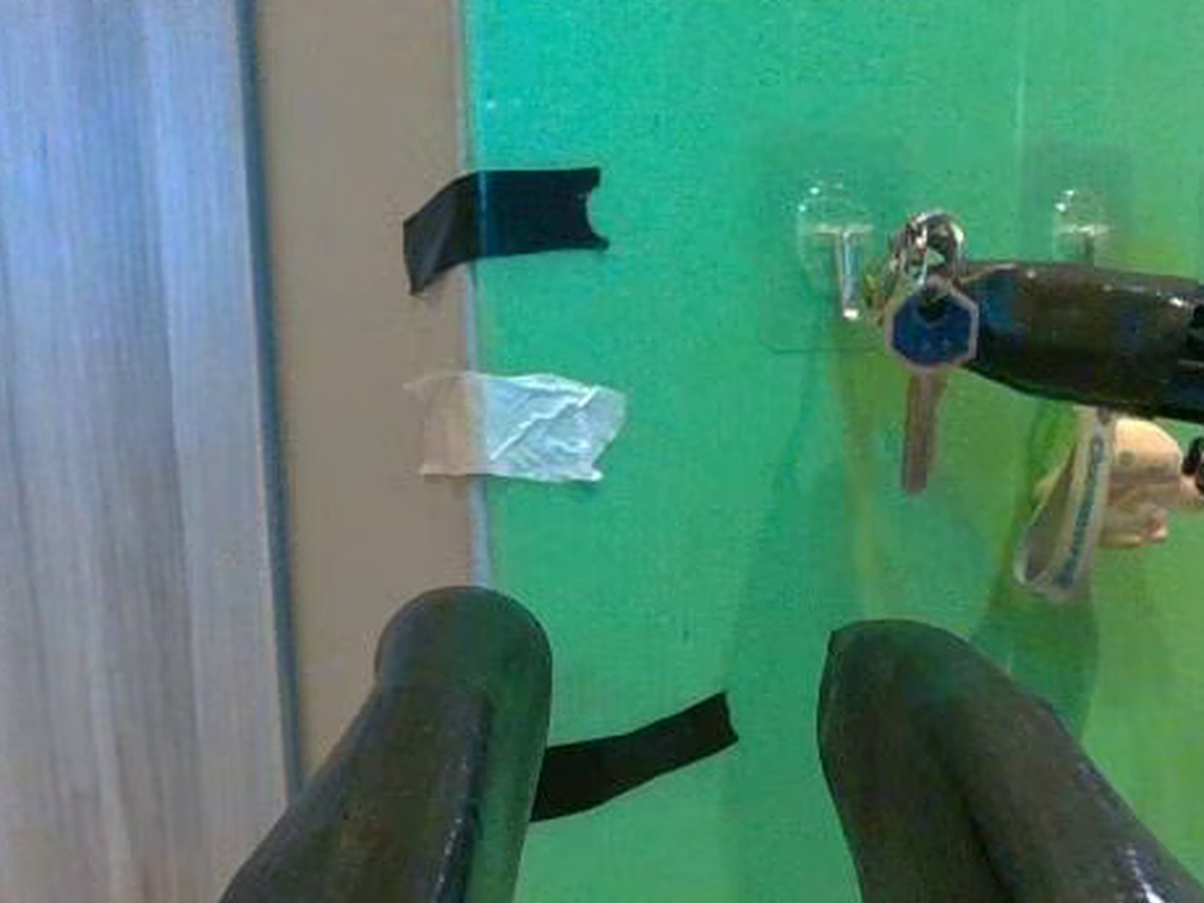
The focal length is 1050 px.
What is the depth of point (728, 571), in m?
0.23
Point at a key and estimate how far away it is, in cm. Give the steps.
Position in the image: (933, 331)
Endpoints: (931, 273), (931, 464)
Size in the image = 464 − 273 = 191 px
Real size ≈ 4.4 cm
Distance from the camera = focal length × real size / size in the image = 1050 × 4.4 / 191 = 24.2 cm
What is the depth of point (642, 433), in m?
0.21
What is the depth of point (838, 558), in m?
0.24
